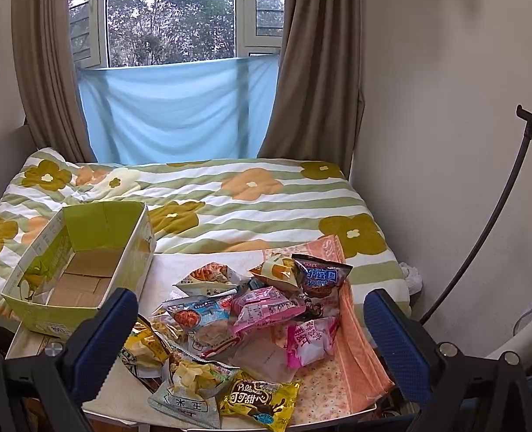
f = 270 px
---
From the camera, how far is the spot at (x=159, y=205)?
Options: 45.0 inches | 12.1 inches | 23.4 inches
45.0 inches
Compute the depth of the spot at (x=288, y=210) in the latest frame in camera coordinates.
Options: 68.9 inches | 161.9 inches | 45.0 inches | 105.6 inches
45.0 inches
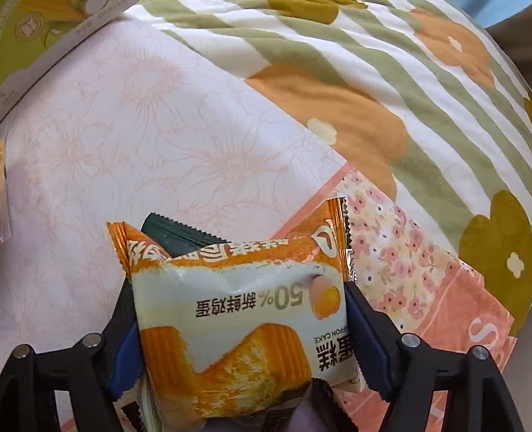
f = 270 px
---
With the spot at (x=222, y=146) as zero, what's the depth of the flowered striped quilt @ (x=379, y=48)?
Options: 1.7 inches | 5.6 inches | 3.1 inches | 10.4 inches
10.4 inches
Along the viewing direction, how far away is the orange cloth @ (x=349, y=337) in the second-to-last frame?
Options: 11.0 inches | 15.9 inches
15.9 inches
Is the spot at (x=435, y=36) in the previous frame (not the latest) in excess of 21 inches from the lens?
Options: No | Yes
Yes
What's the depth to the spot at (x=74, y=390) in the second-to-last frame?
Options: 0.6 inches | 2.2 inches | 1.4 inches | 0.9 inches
2.2 inches
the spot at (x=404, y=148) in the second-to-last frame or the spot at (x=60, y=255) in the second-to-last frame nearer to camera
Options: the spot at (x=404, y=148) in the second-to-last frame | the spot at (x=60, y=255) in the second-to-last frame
the spot at (x=60, y=255) in the second-to-last frame
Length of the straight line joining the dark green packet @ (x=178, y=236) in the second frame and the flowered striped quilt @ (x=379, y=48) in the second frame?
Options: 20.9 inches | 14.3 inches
20.9 inches
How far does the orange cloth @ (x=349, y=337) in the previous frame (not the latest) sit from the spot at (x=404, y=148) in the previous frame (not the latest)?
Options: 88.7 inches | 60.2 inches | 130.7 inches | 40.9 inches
40.9 inches
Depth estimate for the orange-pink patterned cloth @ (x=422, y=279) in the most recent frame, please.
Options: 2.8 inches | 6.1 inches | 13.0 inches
6.1 inches
